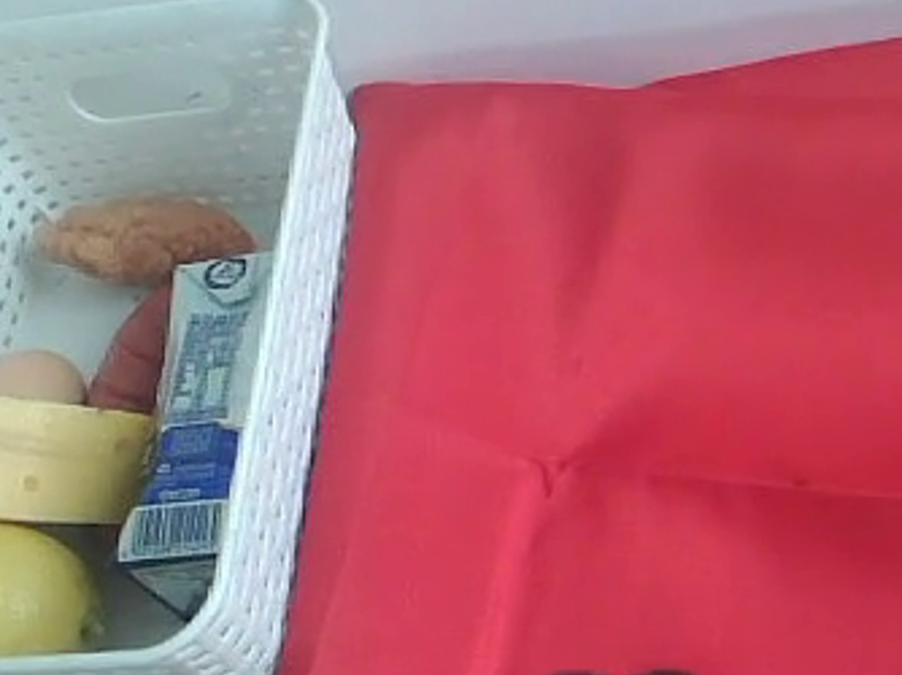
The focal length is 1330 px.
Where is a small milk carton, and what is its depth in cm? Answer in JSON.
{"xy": [171, 535], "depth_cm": 35.6}
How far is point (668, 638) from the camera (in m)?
0.354
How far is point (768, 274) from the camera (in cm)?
39.8
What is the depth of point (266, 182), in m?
0.464
